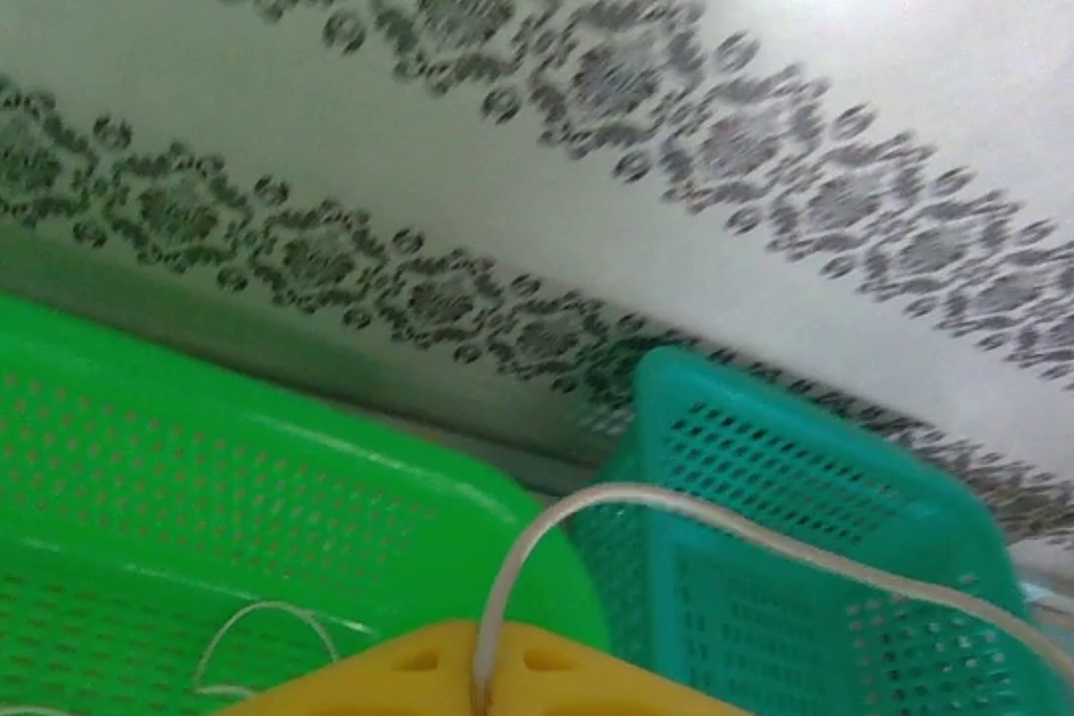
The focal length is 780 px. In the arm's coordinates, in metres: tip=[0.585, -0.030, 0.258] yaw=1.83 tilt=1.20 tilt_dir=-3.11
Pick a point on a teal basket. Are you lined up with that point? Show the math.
Teal basket: pixel (930, 715)
Where the gripper would land if lowered straight down: below the picture
Gap right in the picture ≈ 0.390 m
Gap up in the picture ≈ 0.093 m
Picture right, in the arm's axes = (cos(yaw), sin(yaw)) = (cos(1.83), sin(1.83)) = (-0.256, 0.967)
Picture up, in the arm's axes = (-sin(yaw), cos(yaw)) = (-0.967, -0.256)
Move = gap right · picture right + gap up · picture up = 0.390 · (-0.256, 0.967) + 0.093 · (-0.967, -0.256) = (-0.190, 0.353) m
Target = tip + move = (0.585, -0.030) + (-0.190, 0.353) = (0.395, 0.323) m
Distance to move = √((-0.190)² + 0.353²) = 0.401 m
Lined up (within 0.02 m)? 0.401 ≥ 0.02, so no
